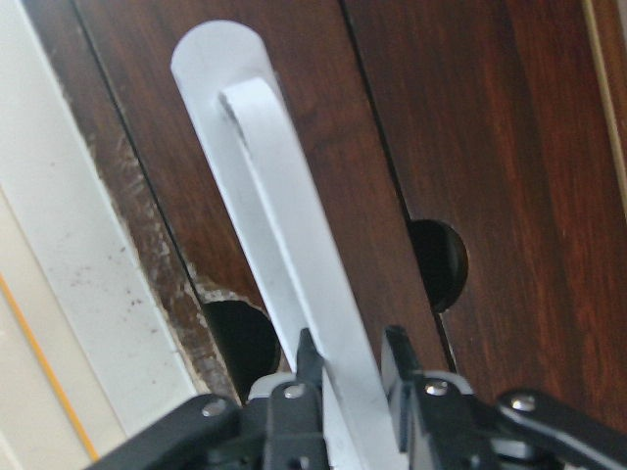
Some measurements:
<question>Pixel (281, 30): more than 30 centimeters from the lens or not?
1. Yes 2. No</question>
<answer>2</answer>
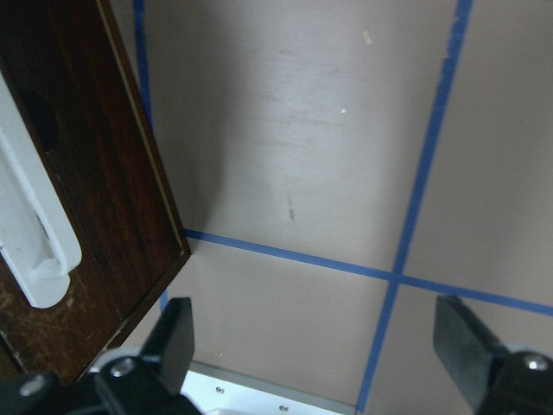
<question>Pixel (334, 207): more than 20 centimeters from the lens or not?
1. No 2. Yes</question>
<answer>2</answer>
